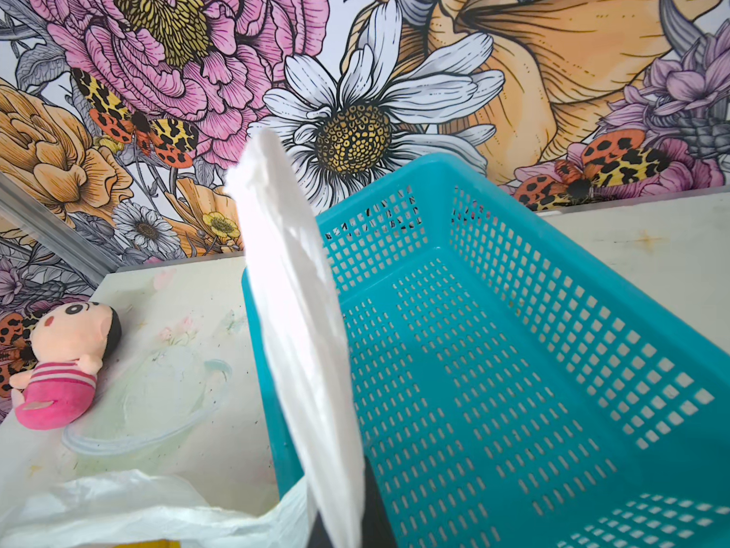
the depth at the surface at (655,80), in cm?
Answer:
32.1 cm
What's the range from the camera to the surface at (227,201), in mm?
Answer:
515 mm
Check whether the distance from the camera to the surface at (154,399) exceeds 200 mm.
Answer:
yes
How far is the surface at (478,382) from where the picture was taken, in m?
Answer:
0.315 m
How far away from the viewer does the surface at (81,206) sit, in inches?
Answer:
22.6 in
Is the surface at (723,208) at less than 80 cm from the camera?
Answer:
yes
